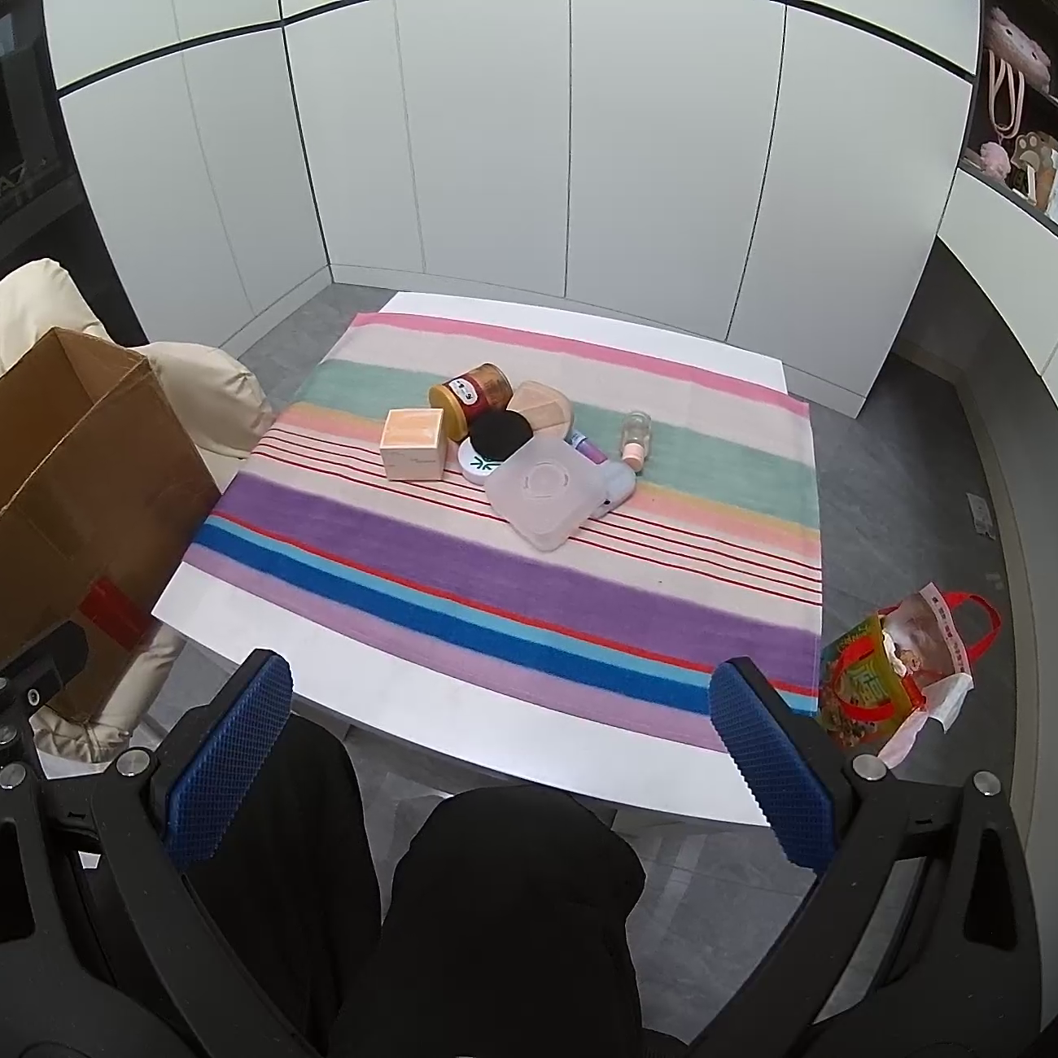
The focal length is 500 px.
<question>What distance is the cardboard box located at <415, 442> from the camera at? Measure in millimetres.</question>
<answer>420</answer>
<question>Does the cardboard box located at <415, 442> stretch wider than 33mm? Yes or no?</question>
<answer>yes</answer>
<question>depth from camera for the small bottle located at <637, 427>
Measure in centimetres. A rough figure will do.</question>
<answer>45</answer>
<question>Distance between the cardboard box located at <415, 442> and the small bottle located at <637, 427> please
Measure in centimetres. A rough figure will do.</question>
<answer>20</answer>
